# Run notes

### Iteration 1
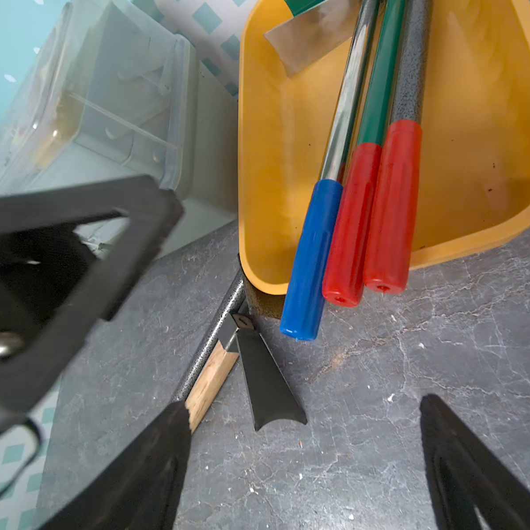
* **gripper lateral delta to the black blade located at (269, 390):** Left 31 millimeters.

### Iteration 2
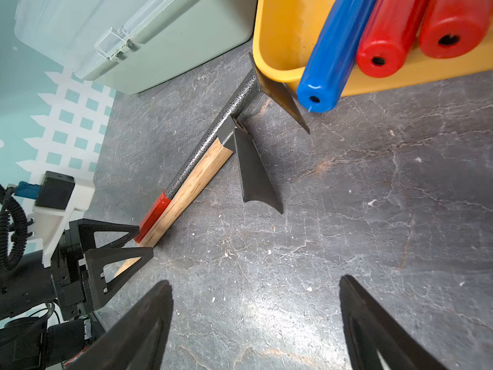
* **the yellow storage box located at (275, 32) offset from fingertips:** Right 22 millimeters, up 119 millimeters, forward 198 millimeters.
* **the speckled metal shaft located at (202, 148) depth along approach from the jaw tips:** 221 millimeters.

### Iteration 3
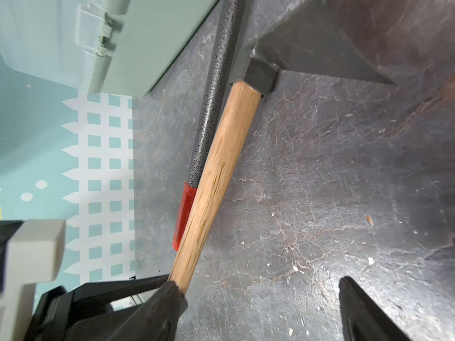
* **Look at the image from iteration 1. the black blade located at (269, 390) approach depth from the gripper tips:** 135 millimeters.
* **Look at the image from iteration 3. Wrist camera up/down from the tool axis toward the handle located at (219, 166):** Up.
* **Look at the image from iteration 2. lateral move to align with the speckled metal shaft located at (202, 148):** Left 75 millimeters.
